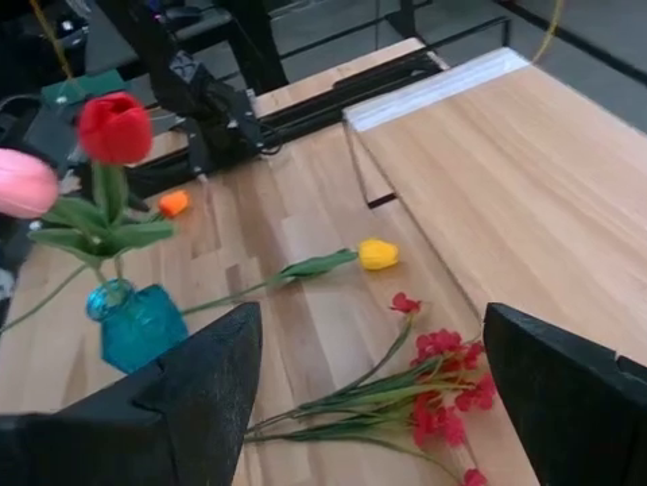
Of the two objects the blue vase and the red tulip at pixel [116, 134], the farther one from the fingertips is the blue vase.
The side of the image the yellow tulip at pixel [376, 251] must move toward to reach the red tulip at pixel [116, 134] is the left.
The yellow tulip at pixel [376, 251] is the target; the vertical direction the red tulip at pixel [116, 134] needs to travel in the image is down.
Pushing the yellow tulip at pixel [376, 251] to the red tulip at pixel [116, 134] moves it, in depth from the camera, closer
